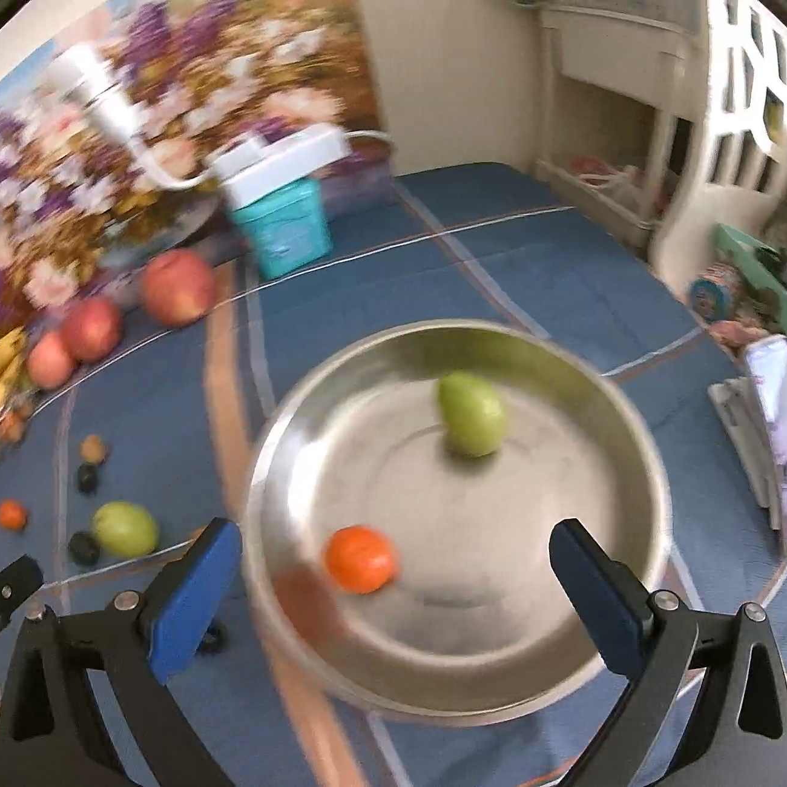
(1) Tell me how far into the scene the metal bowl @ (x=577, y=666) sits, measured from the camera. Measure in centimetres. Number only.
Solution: 13
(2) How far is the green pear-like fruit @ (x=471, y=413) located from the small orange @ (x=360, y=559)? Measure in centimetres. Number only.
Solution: 10
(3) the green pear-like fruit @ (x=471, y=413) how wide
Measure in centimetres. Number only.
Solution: 4
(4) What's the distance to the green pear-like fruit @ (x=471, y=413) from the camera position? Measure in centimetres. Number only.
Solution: 21
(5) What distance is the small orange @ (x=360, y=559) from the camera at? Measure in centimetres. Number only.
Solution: 17
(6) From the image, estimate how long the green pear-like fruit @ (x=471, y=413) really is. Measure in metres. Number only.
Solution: 0.05
